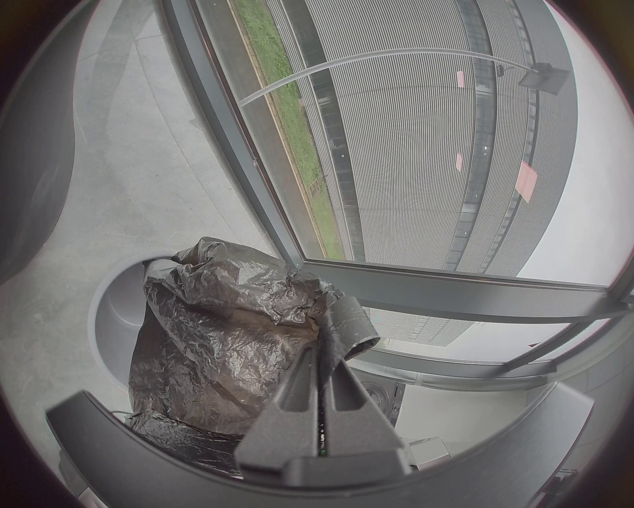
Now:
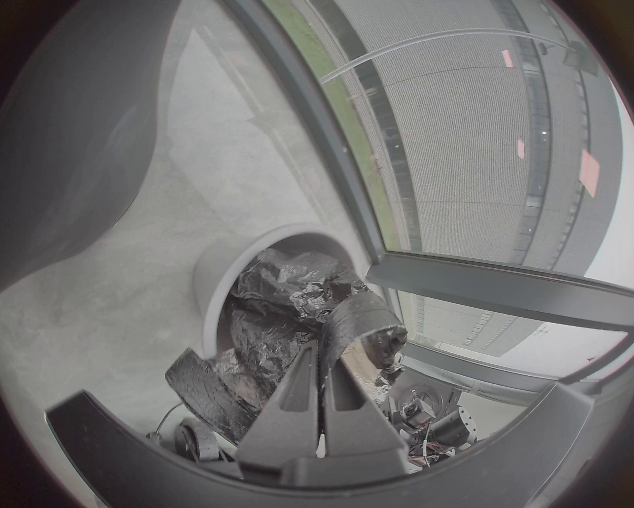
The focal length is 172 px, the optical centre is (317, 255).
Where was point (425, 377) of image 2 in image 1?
[369, 375]
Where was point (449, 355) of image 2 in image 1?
[388, 352]
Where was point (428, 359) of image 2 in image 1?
[368, 358]
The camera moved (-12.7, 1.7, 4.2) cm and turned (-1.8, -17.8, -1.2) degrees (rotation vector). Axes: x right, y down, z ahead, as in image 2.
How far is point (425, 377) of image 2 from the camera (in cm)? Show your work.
In image 1: (369, 375)
Lens distortion: too large to triangulate
Depth ≈ 154.1 cm
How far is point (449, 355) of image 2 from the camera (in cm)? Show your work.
In image 1: (388, 352)
Lens distortion: too large to triangulate
Depth ≈ 135.6 cm
